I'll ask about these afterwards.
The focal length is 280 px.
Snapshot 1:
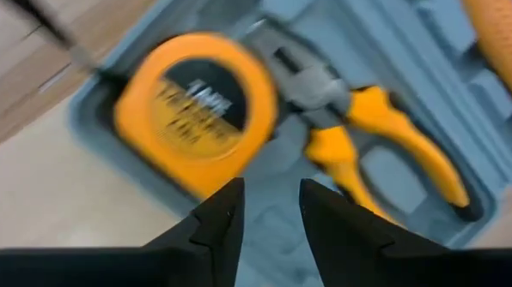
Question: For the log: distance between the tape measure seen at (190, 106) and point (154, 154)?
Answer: 2.4 centimeters

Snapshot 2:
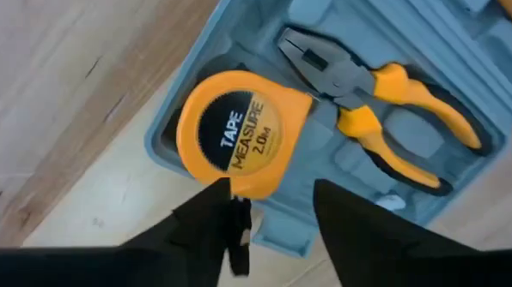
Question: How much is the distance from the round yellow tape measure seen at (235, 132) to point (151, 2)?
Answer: 7.4 centimeters

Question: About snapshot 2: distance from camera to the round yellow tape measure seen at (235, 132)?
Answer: 13.1 centimeters

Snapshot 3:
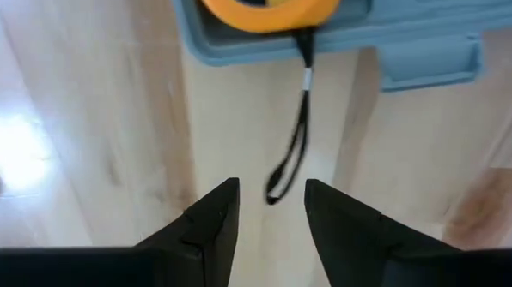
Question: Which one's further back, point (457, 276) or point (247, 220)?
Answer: point (247, 220)

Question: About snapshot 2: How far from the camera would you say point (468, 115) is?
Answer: 16.9 centimeters

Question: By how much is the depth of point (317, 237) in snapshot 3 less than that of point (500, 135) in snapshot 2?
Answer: 9.2 centimeters

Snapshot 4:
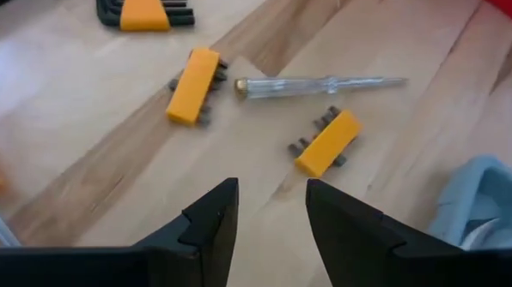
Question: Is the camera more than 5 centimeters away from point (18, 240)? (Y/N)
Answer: Y

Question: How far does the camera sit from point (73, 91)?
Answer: 15.8 centimeters

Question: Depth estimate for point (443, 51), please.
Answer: 23.6 centimeters

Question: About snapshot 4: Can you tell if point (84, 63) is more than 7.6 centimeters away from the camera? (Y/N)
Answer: Y

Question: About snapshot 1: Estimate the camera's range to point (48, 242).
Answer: 14.5 centimeters

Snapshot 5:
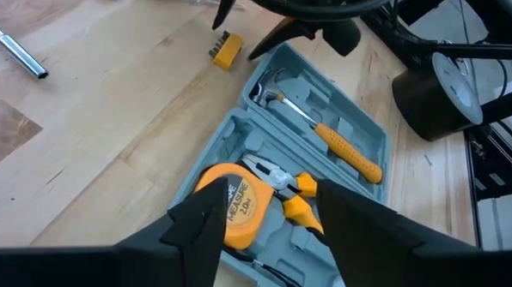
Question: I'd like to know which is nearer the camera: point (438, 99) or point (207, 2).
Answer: point (207, 2)

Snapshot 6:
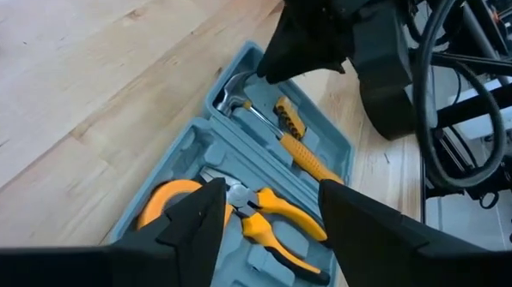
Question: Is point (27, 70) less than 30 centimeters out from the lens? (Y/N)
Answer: Y

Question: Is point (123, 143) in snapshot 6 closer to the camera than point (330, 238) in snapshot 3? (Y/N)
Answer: N

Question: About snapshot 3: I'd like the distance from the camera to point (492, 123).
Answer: 16.5 centimeters

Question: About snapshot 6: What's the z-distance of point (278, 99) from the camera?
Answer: 32.5 centimeters

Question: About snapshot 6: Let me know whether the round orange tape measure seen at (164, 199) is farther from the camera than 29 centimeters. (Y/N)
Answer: N

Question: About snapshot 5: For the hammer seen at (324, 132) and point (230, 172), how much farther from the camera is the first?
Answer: 9.1 centimeters

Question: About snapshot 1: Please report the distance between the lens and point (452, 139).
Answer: 15.1 centimeters

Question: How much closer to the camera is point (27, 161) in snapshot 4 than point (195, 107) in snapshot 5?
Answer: 11.8 centimeters

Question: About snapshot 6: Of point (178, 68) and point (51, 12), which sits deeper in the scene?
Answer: point (178, 68)

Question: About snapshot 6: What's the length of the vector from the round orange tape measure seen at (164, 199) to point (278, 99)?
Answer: 18.2 centimeters

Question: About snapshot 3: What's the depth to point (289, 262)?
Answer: 23.7 centimeters

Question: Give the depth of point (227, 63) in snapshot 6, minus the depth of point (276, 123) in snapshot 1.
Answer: 17.9 centimeters

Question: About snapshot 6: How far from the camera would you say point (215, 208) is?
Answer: 8.5 centimeters

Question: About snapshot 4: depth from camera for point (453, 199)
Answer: 17.1 centimeters

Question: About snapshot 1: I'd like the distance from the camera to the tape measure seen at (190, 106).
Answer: 10.9 centimeters

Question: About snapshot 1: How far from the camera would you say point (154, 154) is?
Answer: 11.0 centimeters

